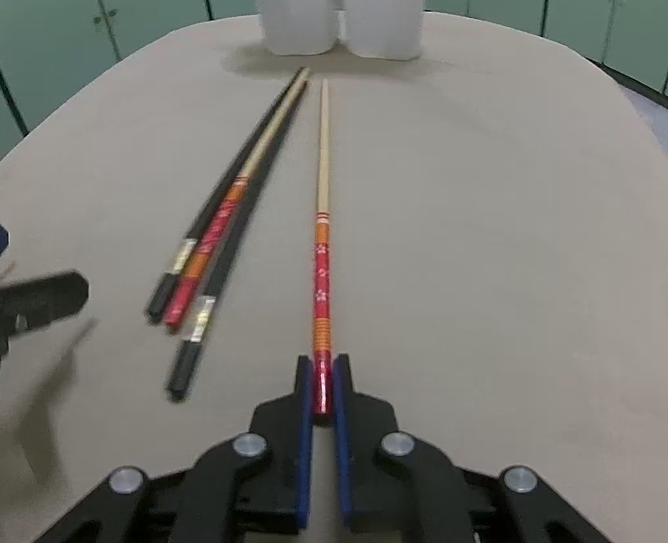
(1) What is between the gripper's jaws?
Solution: A red and tan patterned chopstick
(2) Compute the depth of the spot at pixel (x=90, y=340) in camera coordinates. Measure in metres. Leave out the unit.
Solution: 0.142
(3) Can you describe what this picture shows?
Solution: A black gripper has a patterned red chopstick between its jaws over a beige table, with two black chopsticks and another red one lying to the left and two white containers at the far edge.
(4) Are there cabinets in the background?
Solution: Yes, there are pale green cabinets behind the table.
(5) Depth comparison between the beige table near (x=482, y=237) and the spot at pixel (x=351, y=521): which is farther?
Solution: beige table near (x=482, y=237)
